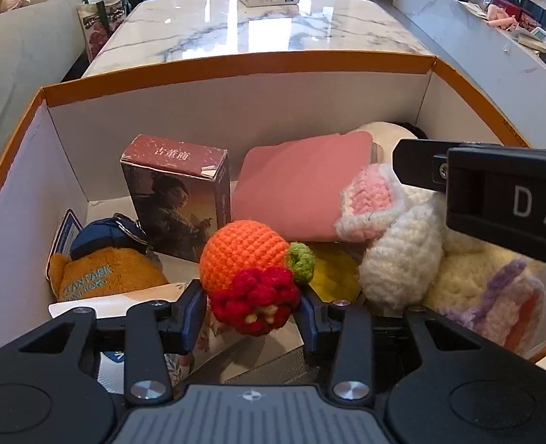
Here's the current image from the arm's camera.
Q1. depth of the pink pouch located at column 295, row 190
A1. Around 8.3 inches

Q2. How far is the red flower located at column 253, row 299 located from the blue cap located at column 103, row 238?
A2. Around 4.1 inches

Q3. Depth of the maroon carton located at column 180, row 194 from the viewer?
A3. Around 6.9 inches

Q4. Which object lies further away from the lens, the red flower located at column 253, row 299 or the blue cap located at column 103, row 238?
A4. The blue cap

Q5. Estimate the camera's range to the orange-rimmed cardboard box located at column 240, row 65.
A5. Around 7.8 inches

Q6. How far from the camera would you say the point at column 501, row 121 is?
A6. Around 6.9 inches

